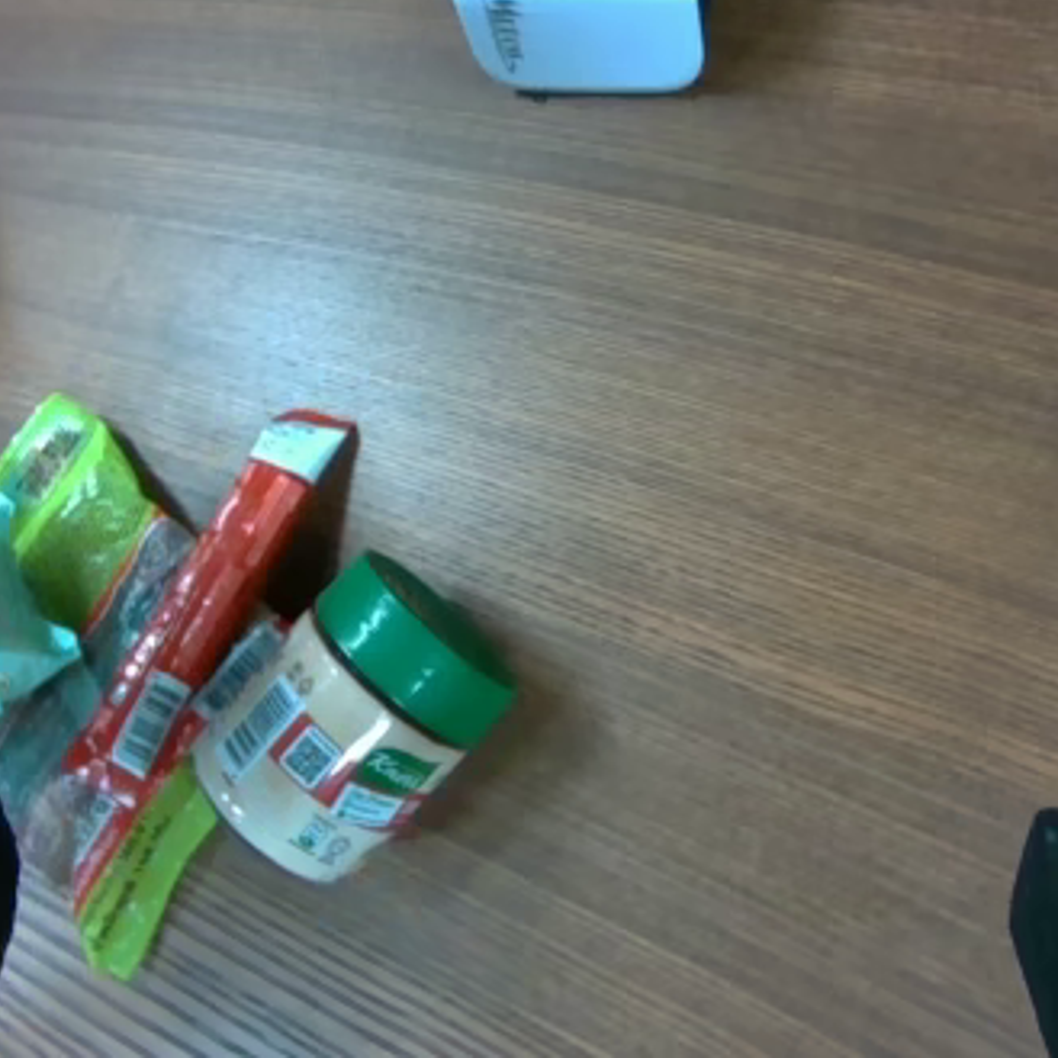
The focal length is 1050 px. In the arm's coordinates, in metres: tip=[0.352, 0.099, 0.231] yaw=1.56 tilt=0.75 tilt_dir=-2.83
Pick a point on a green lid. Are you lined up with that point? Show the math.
Green lid: at (419, 654)
Where the gripper would land, going straight down: (739, 800)
Error right in the image ≈ -0.082 m
Error up in the image ≈ 0.039 m
Image right, in the arm's axes = (cos(yaw), sin(yaw)) = (cos(1.56), sin(1.56)) = (0.011, 1.000)
Image up, in the arm's axes = (-sin(yaw), cos(yaw)) = (-1.000, 0.011)
Move = error right × image right + error up × image up = -0.082 × (0.011, 1.000) + 0.039 × (-1.000, 0.011) = (-0.040, -0.082) m
New position = tip + move = (0.352, 0.099) + (-0.040, -0.082) = (0.312, 0.017) m
Distance to move = √((-0.040)² + (-0.082)²) = 0.091 m
Lined up (within 0.02 m)? 0.091 ≥ 0.02, so no
